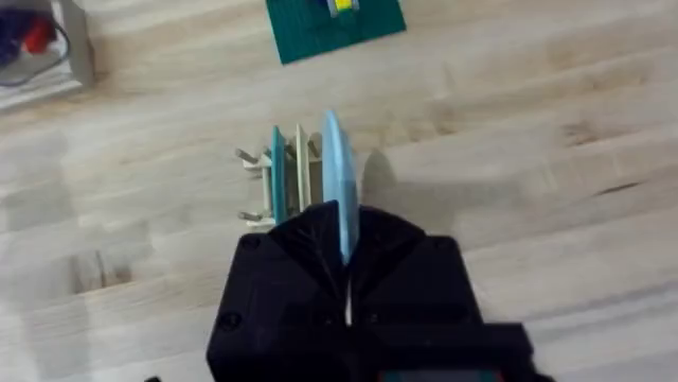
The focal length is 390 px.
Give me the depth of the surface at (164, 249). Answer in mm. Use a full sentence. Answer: Along the camera's viewing axis, the surface at (164, 249) is 464 mm out.
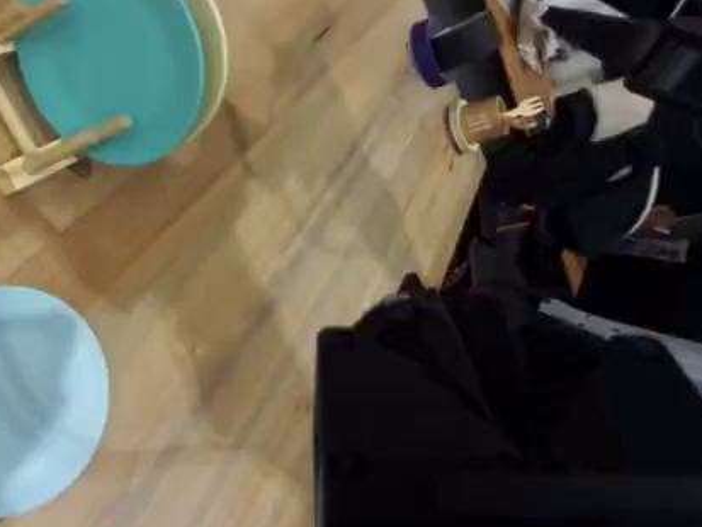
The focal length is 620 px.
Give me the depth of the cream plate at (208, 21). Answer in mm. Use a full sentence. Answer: Along the camera's viewing axis, the cream plate at (208, 21) is 316 mm out.
